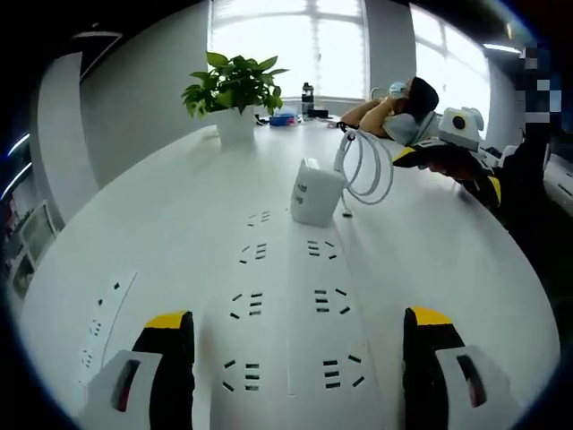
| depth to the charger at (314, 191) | 5.8 inches. |
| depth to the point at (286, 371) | 2.9 inches. |
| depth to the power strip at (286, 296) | 4.4 inches. |
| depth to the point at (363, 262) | 6.5 inches. |
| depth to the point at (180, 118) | 63.0 inches. |
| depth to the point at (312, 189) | 5.8 inches. |
